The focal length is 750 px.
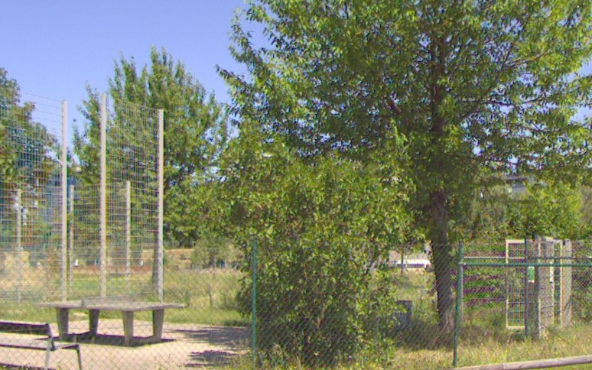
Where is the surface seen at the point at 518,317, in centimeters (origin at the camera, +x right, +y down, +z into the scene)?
(534, 306, 1770)

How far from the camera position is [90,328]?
1596 centimetres

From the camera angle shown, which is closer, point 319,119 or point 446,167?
point 319,119

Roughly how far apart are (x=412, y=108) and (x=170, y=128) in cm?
1421

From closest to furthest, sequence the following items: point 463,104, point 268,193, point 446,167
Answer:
point 268,193 < point 463,104 < point 446,167

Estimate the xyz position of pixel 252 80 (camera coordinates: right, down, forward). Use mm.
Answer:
(-764, -1763, 13662)

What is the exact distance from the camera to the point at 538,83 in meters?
12.5

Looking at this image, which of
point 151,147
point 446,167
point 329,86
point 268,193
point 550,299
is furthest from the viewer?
point 151,147

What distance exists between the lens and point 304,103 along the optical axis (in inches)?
501

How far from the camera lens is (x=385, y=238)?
35.8ft

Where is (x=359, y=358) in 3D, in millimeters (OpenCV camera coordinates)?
(891, 2304, 10257)

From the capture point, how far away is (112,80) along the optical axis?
2942 cm

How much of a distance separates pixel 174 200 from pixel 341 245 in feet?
60.7

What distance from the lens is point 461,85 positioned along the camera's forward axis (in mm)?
13108

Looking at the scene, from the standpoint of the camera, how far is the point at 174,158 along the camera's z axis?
27.6 meters

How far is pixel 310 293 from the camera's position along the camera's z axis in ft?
34.9

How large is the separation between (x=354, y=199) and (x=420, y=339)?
485cm

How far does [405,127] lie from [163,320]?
8252mm

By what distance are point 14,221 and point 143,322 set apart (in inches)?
451

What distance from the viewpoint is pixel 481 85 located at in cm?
1309

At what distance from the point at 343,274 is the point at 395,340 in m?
4.21

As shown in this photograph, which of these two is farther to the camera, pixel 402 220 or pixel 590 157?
pixel 590 157

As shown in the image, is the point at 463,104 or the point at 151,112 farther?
the point at 151,112
